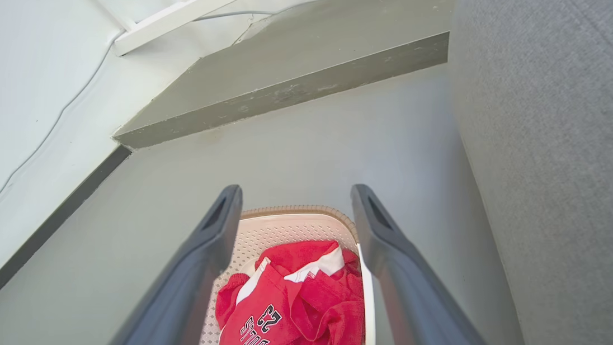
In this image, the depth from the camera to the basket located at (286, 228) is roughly 16.0in.
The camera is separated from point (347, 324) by 12.2in.
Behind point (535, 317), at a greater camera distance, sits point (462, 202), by 8.2in.
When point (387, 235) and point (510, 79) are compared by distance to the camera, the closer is point (387, 235).
